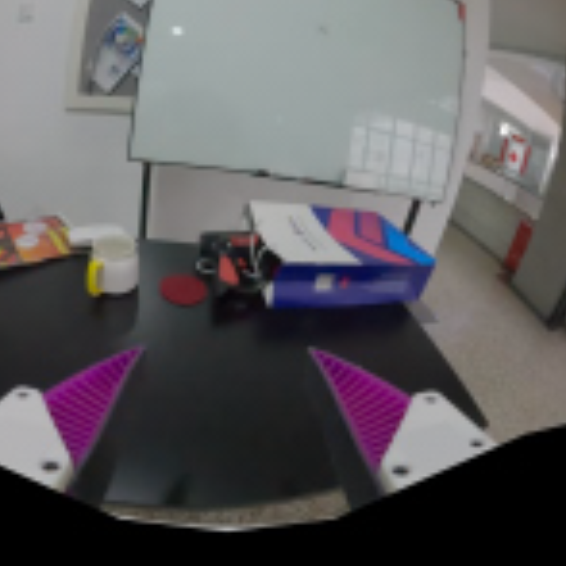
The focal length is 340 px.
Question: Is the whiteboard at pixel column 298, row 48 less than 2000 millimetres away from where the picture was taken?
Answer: yes

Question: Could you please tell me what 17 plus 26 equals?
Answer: 17 plus 26 equals 43.

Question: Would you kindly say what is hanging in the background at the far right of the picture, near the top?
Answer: A Canadian flag

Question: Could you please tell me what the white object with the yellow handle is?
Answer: It is a mug.

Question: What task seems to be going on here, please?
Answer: Possibly reaching for tabletop items

